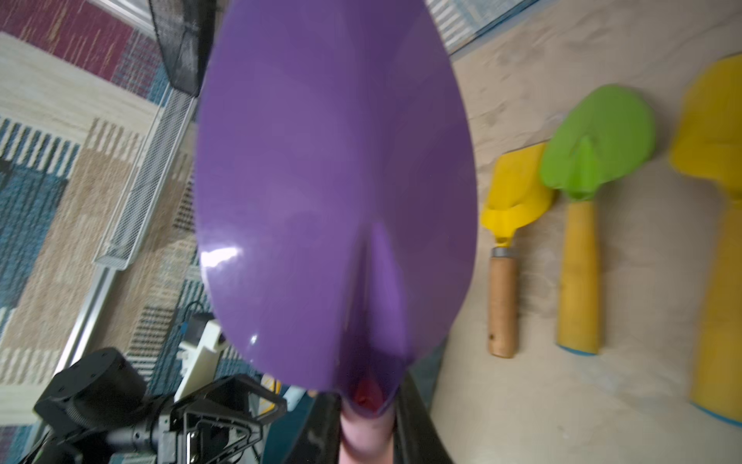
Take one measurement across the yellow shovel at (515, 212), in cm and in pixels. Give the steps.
True size ≈ 16.8 cm
Edges: (488, 324), (532, 145)
Apparent size = √((532 - 488)² + (324 - 145)²) = 184 px
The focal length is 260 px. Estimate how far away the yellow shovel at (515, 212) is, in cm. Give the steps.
Depth = focal length · true size / apparent size = 260 · 16.8 / 184 = 23.7 cm
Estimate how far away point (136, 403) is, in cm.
29.9
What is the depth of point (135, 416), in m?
0.294
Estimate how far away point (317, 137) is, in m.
0.052
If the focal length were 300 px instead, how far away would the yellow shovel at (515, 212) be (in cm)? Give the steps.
Depth = focal length · true size / apparent size = 300 · 16.8 / 184 = 27.4 cm
